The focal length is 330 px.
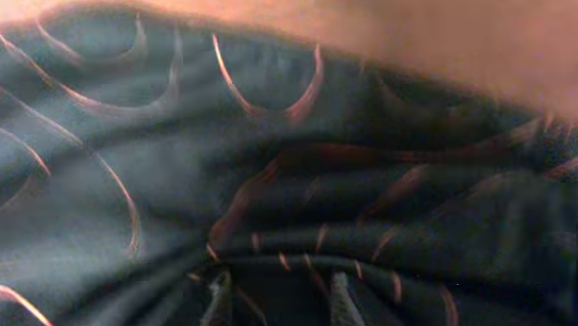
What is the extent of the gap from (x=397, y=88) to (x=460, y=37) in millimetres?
27

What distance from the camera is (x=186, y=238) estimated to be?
0.346ft

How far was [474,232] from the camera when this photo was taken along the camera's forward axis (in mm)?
97

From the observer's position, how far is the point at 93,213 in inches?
4.34

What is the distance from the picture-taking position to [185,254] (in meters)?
0.105

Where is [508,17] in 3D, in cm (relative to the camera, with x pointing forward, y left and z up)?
(10.8, -7.0, 4.6)

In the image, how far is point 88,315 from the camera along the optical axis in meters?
0.104

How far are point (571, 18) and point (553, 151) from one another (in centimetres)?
4.3

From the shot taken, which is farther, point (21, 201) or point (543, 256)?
point (21, 201)

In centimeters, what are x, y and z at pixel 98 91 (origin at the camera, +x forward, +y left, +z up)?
(12.0, 7.0, 2.6)

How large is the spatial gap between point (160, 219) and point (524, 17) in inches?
5.27

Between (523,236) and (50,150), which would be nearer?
(523,236)

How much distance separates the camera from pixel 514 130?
0.102 meters

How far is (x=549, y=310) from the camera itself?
0.302ft

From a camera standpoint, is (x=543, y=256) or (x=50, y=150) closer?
(x=543, y=256)

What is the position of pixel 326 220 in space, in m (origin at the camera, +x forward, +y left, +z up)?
(0.104, -0.012, -0.018)

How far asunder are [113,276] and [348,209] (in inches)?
3.10

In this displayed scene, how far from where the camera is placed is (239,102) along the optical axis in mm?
113

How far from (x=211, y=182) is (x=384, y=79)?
0.215 ft

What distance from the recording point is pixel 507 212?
0.319 ft

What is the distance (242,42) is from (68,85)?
6.8 centimetres
